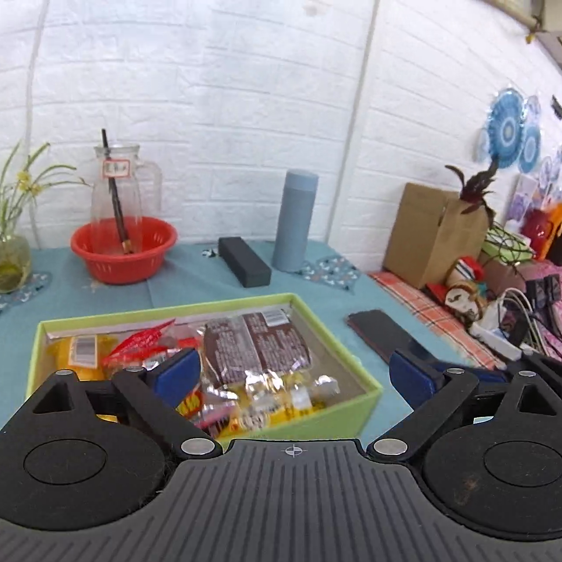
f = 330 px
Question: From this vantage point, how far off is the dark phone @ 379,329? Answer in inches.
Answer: The depth is 19.3 in.

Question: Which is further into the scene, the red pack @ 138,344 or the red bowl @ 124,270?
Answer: I'd go with the red bowl.

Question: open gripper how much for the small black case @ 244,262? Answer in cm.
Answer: It measures about 5.7 cm.

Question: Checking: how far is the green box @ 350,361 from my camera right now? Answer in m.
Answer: 0.288 m.

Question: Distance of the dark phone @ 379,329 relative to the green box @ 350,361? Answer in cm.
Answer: approx 21.8 cm

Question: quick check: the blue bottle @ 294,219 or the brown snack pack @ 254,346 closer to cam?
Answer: Going with the brown snack pack.

